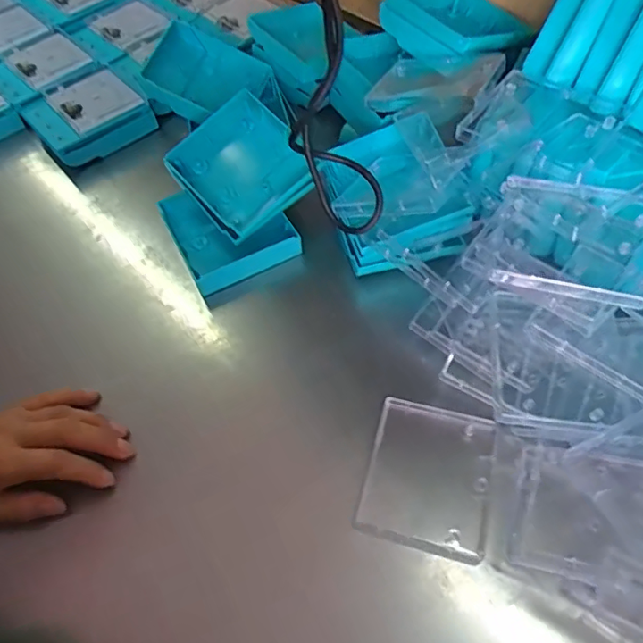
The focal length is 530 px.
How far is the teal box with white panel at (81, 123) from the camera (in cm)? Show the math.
Opposite edges: (43, 142), (137, 93)
Physical size: about 12.1 cm
Apparent size = sqrt((137 - 43)^2 + (142 - 93)^2) = 106 px
Depth = focal length * physical size / apparent size = 530 * 12.1 / 106 = 60.5 cm
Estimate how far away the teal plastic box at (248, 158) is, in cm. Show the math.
Opposite edges: (207, 118), (285, 210)
Physical size: about 11.1 cm
Apparent size = sqrt((285 - 207)^2 + (210 - 118)^2) = 121 px
Depth = focal length * physical size / apparent size = 530 * 11.1 / 121 = 48.6 cm
